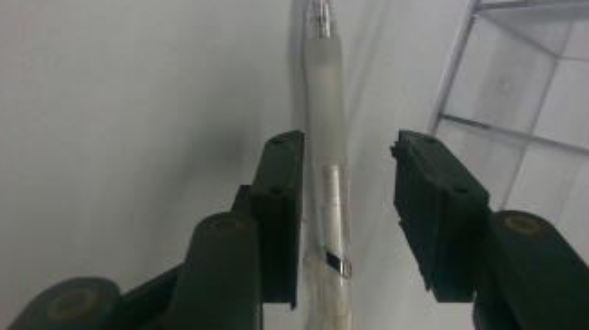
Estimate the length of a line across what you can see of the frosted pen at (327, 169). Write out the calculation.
True size ≈ 1.1 cm
Edges: (312, 170), (346, 168)
Size in pixels = √((346 - 312)² + (170 - 168)²) = 34 px
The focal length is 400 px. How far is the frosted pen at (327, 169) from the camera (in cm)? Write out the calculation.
Distance from the camera = focal length · true size / size in pixels = 400 · 1.1 / 34 = 12.9 cm
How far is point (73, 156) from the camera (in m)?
0.100
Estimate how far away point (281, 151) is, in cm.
8.5
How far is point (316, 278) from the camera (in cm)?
13.7
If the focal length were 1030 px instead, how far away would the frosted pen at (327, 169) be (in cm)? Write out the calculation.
Distance from the camera = focal length · true size / size in pixels = 1030 · 1.1 / 34 = 33.3 cm
